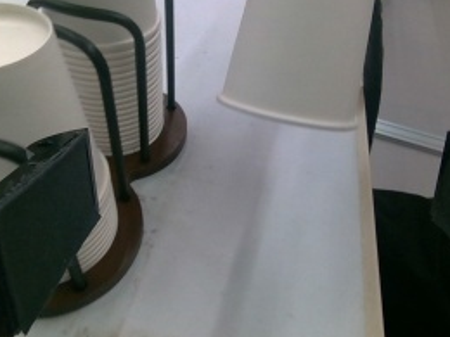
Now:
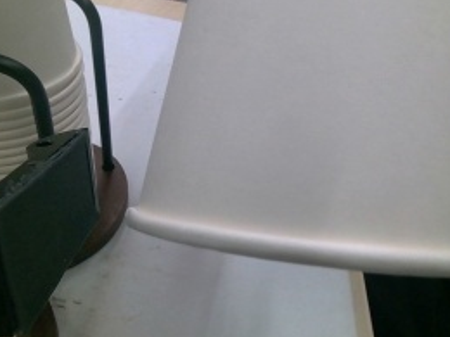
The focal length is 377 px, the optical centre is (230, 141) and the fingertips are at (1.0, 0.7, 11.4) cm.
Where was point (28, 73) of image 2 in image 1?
[133, 24]
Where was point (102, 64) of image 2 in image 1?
[172, 25]
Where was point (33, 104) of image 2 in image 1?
[135, 47]
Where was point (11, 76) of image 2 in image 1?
[125, 27]
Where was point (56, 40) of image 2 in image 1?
[147, 4]
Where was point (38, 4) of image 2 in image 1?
out of view
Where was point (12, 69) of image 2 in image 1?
[126, 22]
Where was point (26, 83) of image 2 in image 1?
[133, 31]
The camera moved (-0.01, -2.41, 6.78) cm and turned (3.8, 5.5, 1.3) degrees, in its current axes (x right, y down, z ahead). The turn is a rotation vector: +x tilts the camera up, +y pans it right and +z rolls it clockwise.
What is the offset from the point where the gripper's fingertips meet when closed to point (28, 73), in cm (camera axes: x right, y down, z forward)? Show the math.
Match in image 1: (133, 24)
Lens distortion: small
Corrected for the turn = (133, 24) rotated by (-3.8, -5.5, -1.3) degrees = (93, 50)
Parallax in x = 93 - 28 = 65 px
Pixels from centre = 93 - 230 = -137 px
Depth = (focal length · move right - pixels from centre · move ahead) / parallax = (377 · (-0.01) - (-137) · 6.78) / 65 = (-3.77 - (-928.86)) / 65 = 925.09 / 65 = 14.2 cm
Right of the camera = (x - centre x) · depth / focal length = (28 - 230) · 14.2 / 377 = -7.6 cm
Down from the camera = (y - centre y) · depth / focal length = (73 - 141) · 14.2 / 377 = -2.6 cm
From the fingertips = (right, down, depth) - fingertips = (-7.6, -2.6, 14.2) - (1.0, 0.7, 11.4) = (-8.6, -3.3, 2.8) cm
Would closing now pinch that exact spot? no
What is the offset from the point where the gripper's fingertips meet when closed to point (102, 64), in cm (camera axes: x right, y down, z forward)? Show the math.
Match in image 1: (172, 25)
Lens distortion: small
Corrected for the turn = (172, 25) rotated by (-3.8, -5.5, -1.3) degrees = (133, 52)
Parallax in x = 133 - 102 = 31 px
Pixels from centre = 133 - 230 = -97 px
Depth = (focal length · move right - pixels from centre · move ahead) / parallax = (377 · (-0.01) - (-97) · 6.78) / 31 = (-3.77 - (-657.66)) / 31 = 653.89 / 31 = 21.1 cm
Right of the camera = (x - centre x) · depth / focal length = (102 - 230) · 21.1 / 377 = -7.2 cm
Down from the camera = (y - centre y) · depth / focal length = (64 - 141) · 21.1 / 377 = -4.3 cm
From the fingertips = (right, down, depth) - fingertips = (-7.2, -4.3, 21.1) - (1.0, 0.7, 11.4) = (-8.2, -5.0, 9.7) cm
Would closing now pinch that exact spot? no
